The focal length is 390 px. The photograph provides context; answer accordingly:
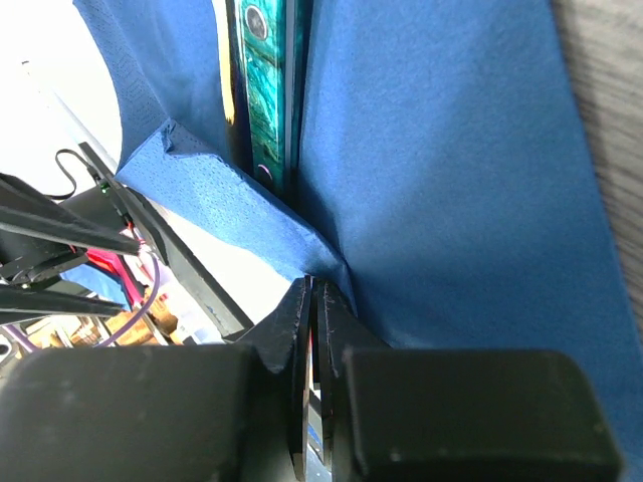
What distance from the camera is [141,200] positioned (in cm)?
43.5

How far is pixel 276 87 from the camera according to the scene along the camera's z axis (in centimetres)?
8.9

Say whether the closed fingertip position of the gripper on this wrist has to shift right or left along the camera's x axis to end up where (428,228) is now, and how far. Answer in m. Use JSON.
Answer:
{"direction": "right", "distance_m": 0.027}

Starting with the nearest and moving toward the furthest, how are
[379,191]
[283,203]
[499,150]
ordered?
[499,150] < [379,191] < [283,203]

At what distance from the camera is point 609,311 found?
0.217 feet

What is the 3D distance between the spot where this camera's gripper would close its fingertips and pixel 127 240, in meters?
0.09

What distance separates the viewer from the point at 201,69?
130 millimetres

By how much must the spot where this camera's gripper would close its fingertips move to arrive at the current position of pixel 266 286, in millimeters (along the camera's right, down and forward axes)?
(-29, 8, 73)

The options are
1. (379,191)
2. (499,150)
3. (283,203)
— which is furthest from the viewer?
(283,203)

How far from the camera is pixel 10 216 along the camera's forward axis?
14.4 cm

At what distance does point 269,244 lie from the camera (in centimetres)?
14.0

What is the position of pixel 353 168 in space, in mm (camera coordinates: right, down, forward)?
(7, -18, 98)

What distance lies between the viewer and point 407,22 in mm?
66

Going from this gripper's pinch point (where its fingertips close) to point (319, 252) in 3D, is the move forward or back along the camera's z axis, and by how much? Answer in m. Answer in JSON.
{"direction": "back", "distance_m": 0.024}

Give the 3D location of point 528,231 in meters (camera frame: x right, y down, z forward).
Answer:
(0.037, -0.002, 0.070)

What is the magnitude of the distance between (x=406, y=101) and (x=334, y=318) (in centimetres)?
5.5

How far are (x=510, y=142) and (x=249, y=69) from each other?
0.06m

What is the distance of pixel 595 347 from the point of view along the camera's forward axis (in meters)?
0.07

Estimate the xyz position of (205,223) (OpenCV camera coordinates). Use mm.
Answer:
(-44, -6, 146)

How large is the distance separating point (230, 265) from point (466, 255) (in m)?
0.20

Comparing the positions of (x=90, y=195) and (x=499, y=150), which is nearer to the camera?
(x=499, y=150)

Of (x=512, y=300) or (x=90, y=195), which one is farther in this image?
(x=90, y=195)

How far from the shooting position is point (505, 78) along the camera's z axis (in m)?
0.06

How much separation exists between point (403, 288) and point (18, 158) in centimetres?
78.7

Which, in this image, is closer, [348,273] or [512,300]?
[512,300]

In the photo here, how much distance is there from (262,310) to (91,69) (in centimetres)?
23.1

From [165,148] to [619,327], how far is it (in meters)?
0.12
